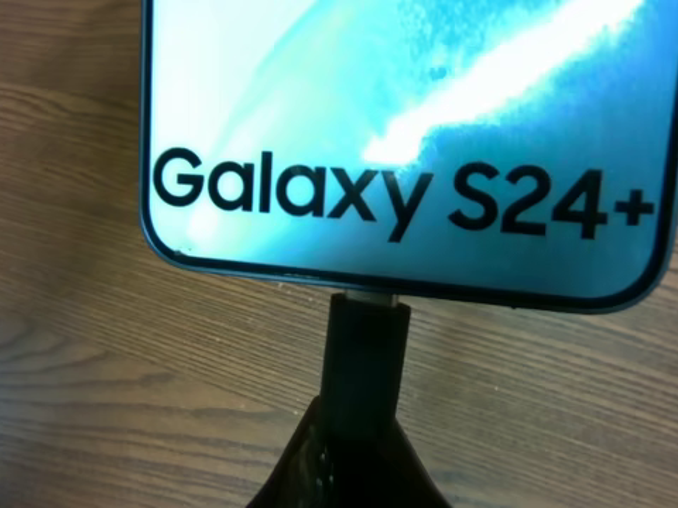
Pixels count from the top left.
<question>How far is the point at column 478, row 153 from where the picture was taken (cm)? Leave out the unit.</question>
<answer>5.9</answer>
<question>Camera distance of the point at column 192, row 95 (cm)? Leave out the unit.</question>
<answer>6.7</answer>
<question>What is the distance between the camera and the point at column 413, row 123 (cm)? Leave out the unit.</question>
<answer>6.1</answer>
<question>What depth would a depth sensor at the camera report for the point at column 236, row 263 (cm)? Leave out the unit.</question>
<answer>6.9</answer>
